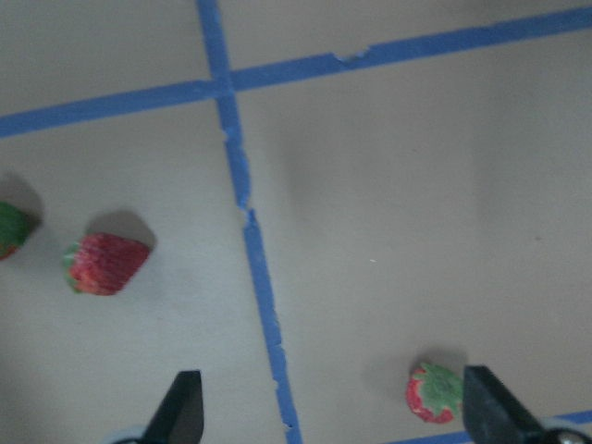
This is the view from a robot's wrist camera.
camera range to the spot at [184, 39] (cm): 20
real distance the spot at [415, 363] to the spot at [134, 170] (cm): 19
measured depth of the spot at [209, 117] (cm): 21
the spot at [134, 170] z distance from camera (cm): 21
